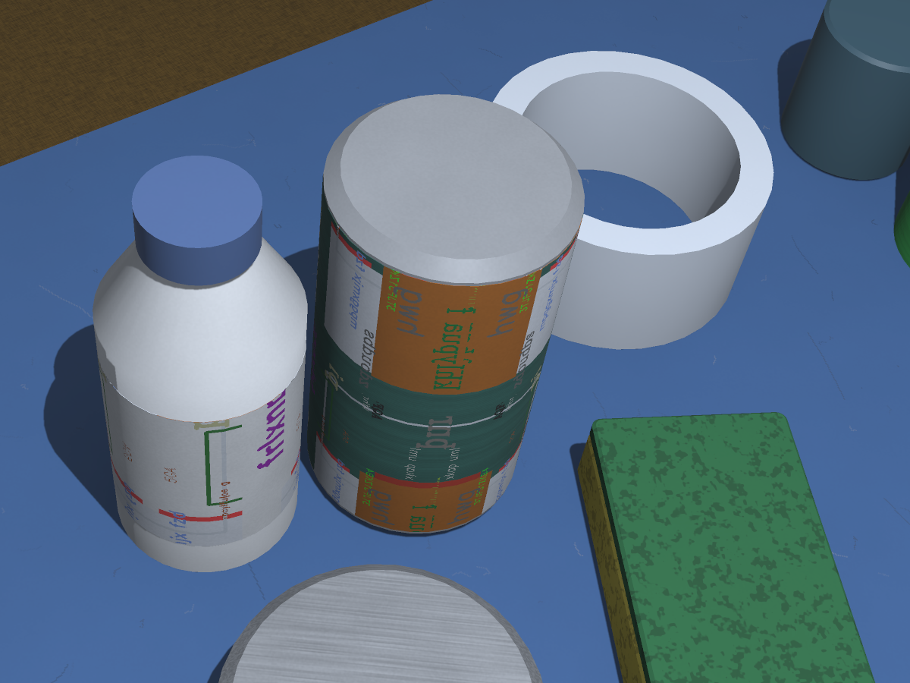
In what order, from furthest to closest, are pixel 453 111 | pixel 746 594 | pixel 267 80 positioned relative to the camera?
pixel 267 80 > pixel 746 594 > pixel 453 111

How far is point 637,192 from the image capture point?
52.9cm

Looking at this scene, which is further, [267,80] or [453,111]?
[267,80]

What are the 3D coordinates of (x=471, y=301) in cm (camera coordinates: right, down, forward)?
(0.4, -1.0, 33.7)

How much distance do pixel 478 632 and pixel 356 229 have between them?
0.366 ft

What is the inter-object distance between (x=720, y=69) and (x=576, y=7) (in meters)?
0.066

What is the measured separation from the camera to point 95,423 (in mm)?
436

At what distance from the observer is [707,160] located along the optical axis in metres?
0.501

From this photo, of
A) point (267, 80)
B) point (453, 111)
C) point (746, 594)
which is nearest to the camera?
point (453, 111)

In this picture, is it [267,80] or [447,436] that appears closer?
[447,436]

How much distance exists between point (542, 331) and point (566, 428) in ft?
0.311

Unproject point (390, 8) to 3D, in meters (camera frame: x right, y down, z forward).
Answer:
(-0.086, -0.447, 1.887)

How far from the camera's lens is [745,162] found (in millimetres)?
474

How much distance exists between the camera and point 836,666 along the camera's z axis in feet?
1.254

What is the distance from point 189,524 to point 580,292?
0.151 meters

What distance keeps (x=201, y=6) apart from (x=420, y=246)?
160.1cm

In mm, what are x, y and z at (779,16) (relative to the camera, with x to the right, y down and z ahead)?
(140, -141, 608)

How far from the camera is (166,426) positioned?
0.352 meters

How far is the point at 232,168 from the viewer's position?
33.5 centimetres

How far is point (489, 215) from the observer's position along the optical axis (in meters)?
0.341

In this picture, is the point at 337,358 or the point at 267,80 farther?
the point at 267,80

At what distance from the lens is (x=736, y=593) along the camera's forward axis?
393 mm

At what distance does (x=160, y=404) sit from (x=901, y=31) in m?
0.320
